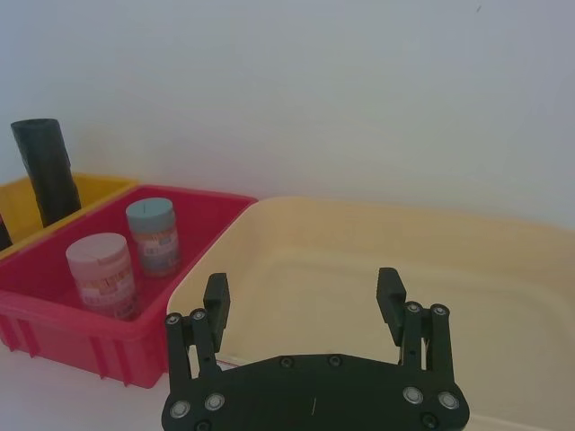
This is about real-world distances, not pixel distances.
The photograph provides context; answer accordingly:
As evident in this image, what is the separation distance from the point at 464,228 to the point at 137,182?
1.357ft

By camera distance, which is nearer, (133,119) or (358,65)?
(358,65)

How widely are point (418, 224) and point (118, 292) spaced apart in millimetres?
305

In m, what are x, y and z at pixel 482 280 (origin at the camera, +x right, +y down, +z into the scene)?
(0.207, 0.070, 0.375)

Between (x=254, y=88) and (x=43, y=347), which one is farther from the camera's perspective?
(x=254, y=88)

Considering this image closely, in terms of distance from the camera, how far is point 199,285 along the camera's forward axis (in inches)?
11.15

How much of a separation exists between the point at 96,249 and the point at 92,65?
30.1 cm

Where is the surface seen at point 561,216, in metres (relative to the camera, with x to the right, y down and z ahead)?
(0.282, 0.001, 0.362)

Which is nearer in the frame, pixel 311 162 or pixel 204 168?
pixel 311 162

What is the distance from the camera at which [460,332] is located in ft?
1.037

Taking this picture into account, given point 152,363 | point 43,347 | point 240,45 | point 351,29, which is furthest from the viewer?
point 240,45

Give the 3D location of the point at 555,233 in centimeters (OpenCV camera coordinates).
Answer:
(25.8, 1.7, 33.8)

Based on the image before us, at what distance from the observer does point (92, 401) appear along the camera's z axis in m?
0.265

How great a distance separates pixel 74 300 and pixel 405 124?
395 mm

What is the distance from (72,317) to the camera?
249 millimetres

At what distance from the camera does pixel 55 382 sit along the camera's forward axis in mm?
280

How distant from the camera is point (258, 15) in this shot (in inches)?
14.93

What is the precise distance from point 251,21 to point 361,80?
5.43 inches

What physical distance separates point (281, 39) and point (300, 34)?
22 mm

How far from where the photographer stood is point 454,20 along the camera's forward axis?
12.96 inches

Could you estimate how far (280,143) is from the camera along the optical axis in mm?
430

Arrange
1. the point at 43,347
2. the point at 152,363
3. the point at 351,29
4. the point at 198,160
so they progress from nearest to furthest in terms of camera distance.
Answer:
the point at 152,363, the point at 43,347, the point at 351,29, the point at 198,160

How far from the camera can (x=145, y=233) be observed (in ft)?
1.217
